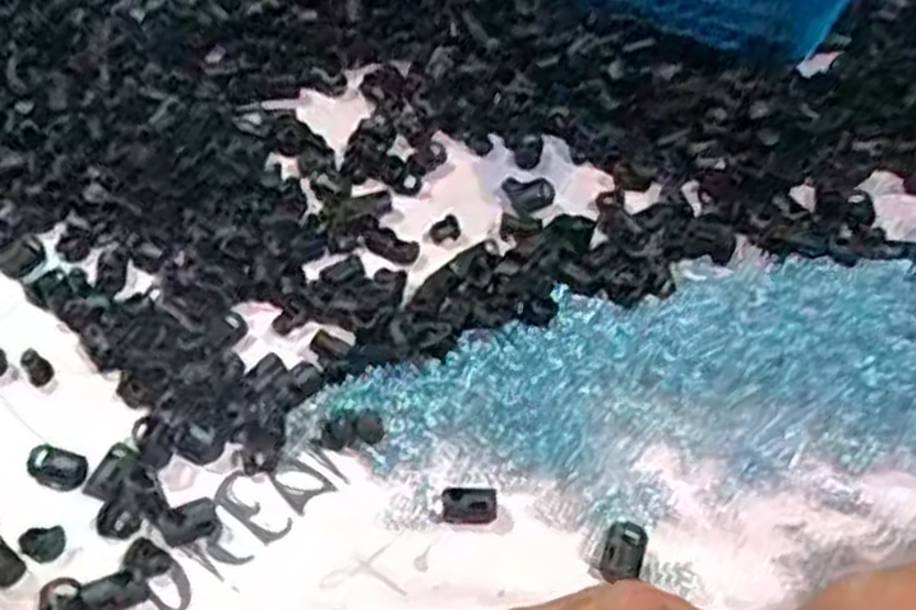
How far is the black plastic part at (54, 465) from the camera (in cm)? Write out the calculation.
Edges: (27, 459), (86, 479)
Physical size ~ 2.3 cm
Size in the image = sqrt((86 - 27)**2 + (479 - 459)**2) = 62 px
Focal length ~ 990 px
Distance from the camera = focal length * physical size / size in the image = 990 * 2.3 / 62 = 36.7 cm
